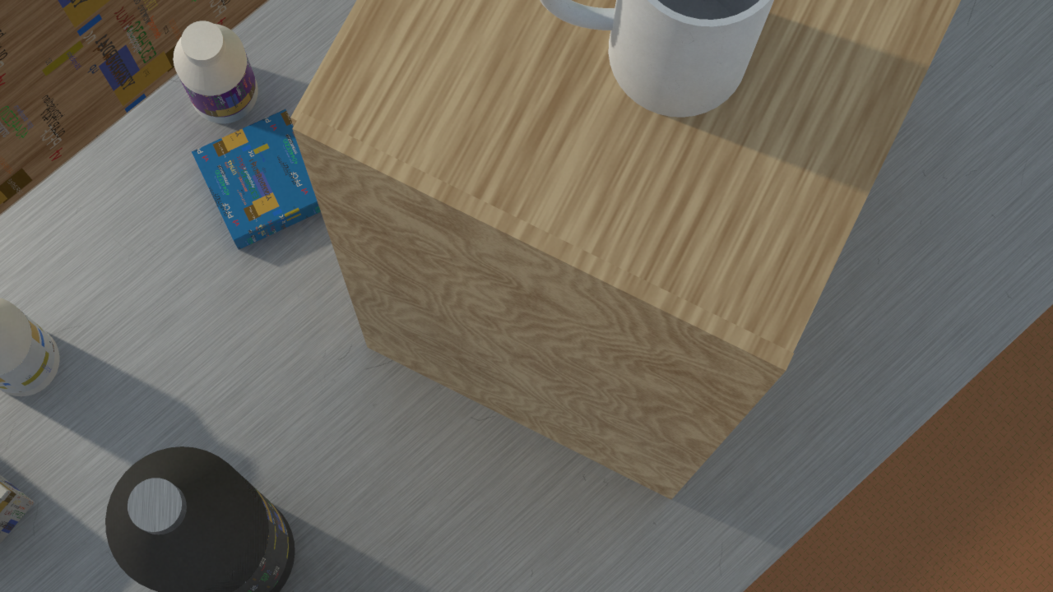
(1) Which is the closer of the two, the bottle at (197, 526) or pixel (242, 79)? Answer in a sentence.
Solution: Pretty sure it's the bottle at (197, 526).
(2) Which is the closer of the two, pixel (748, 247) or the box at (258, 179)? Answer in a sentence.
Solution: Pretty sure it's pixel (748, 247).
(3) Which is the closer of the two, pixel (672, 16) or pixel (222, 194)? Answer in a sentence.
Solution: Pretty sure it's pixel (672, 16).
